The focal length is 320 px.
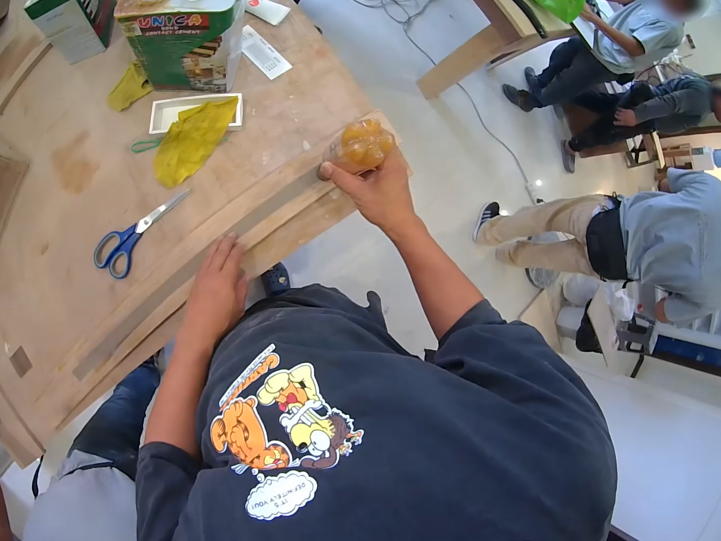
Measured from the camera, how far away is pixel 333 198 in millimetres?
535

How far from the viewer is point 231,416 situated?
25.7 centimetres

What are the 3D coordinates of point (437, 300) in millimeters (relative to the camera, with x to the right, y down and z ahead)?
(98, 38, 389)

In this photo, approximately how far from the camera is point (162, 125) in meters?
0.416

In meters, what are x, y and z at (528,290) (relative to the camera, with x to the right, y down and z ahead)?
(1.082, 0.131, 1.815)

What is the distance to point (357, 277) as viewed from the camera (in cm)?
140.1

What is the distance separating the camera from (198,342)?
1.155 ft

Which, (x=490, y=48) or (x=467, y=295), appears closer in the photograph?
(x=467, y=295)

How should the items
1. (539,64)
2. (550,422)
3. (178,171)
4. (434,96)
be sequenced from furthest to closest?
(539,64) → (434,96) → (178,171) → (550,422)

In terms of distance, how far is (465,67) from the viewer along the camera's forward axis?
124.8 cm

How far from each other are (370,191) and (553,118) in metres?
2.387

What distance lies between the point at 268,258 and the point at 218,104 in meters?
0.280

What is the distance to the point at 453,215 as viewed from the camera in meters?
1.586

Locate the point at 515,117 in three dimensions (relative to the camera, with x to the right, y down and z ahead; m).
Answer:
(1.030, -1.004, 1.705)

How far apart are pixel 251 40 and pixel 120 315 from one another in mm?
549

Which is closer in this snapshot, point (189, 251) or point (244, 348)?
point (244, 348)

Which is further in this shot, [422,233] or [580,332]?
[580,332]

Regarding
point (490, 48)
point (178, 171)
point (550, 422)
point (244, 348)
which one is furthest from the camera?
point (490, 48)

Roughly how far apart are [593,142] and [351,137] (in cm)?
234.7

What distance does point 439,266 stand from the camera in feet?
1.269

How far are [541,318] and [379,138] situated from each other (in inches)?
75.97

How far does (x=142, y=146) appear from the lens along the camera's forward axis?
0.400 meters

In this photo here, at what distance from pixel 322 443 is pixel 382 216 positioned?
0.883 feet
